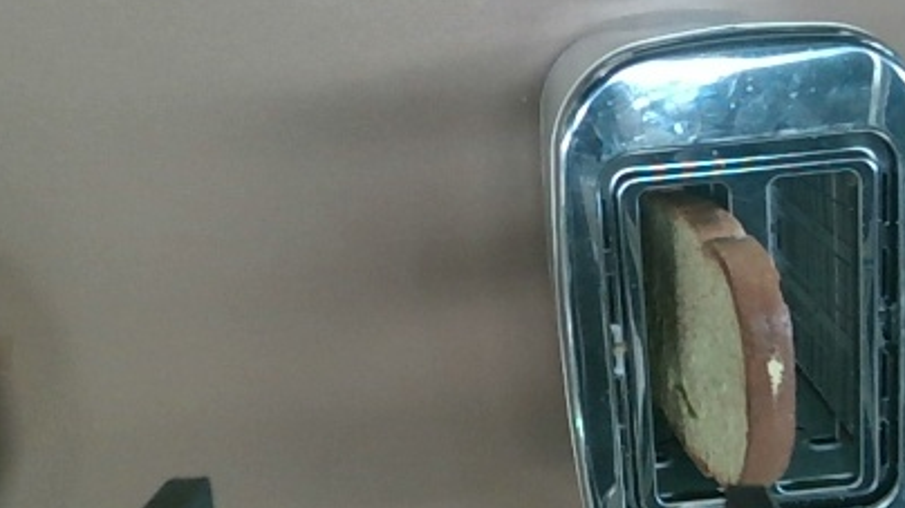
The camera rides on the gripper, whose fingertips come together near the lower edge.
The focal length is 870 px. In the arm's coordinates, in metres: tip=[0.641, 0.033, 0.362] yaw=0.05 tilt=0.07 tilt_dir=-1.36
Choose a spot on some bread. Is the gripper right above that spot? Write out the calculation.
Bread: at (720, 336)
Going straight down, the gripper lands at: (505, 180)
Gap right in the picture ≈ 0.080 m
Gap up in the picture ≈ -0.022 m
Picture right, in the arm's axes = (cos(yaw), sin(yaw)) = (cos(0.05), sin(0.05)) = (0.999, 0.050)
Picture up, in the arm's axes = (-sin(yaw), cos(yaw)) = (-0.050, 0.999)
Move = gap right * picture right + gap up * picture up = 0.080 * (0.999, 0.050) + (-0.022) * (-0.050, 0.999) = (0.081, -0.018) m
Goal = tip + move = (0.641, 0.033) + (0.081, -0.018) = (0.722, 0.015) m
Length of the move = sqrt(0.081^2 + (-0.018)^2) = 0.083 m
Lined up (within 0.02 m)? 0.083 >= 0.02, so no
